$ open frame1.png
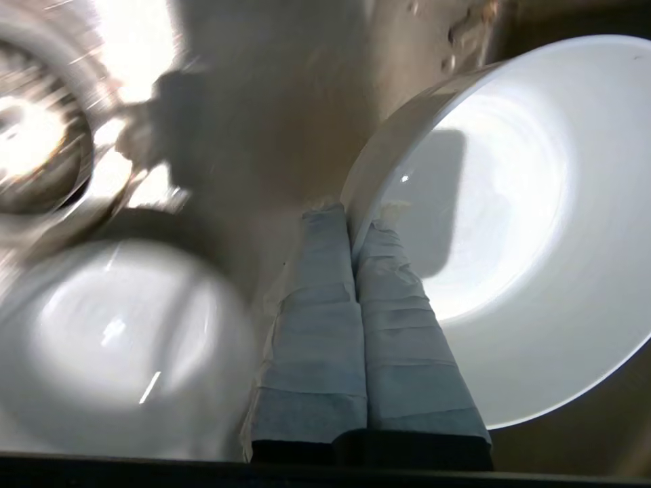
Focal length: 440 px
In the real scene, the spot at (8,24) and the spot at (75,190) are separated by 0.07 metres, point to point.
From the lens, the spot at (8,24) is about 0.17 metres away.
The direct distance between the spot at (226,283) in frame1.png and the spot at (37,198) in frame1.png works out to 0.10 metres.
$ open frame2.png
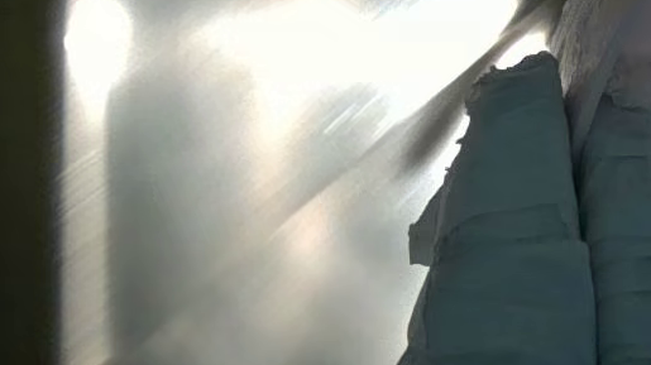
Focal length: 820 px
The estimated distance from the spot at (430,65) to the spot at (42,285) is 0.19 metres.
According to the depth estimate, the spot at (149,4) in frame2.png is 0.38 metres from the camera.
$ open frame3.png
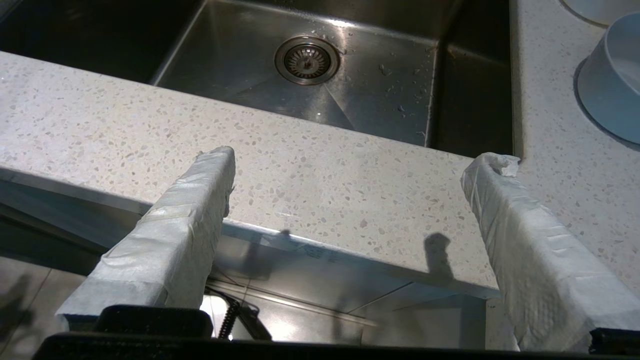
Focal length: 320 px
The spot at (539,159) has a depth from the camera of 0.25 metres.
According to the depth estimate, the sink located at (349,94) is 0.55 metres from the camera.
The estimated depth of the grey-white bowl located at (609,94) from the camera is 0.26 metres.
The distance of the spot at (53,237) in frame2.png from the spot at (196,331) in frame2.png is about 0.08 metres.
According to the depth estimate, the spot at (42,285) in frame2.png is 0.37 metres from the camera.
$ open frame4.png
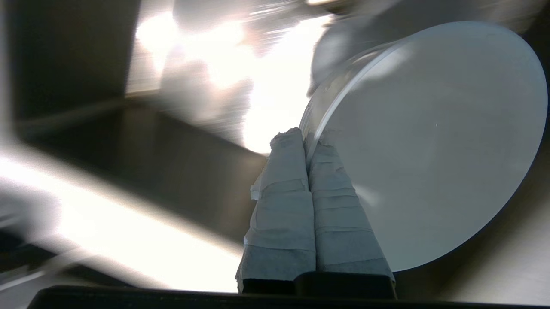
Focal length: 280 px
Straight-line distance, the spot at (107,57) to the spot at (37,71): 0.10 metres.
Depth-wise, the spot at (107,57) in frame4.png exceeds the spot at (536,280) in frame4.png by 0.14 metres.
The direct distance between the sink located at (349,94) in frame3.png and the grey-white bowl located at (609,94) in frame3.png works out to 0.35 metres.
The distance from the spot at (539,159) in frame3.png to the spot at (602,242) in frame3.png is 0.07 metres.
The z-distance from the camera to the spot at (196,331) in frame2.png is 0.41 metres.
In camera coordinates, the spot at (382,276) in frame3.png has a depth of 0.25 metres.
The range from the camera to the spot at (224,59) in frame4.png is 0.43 metres.
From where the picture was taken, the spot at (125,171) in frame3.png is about 0.23 metres away.
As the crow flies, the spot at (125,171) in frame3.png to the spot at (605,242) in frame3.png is 0.35 metres.
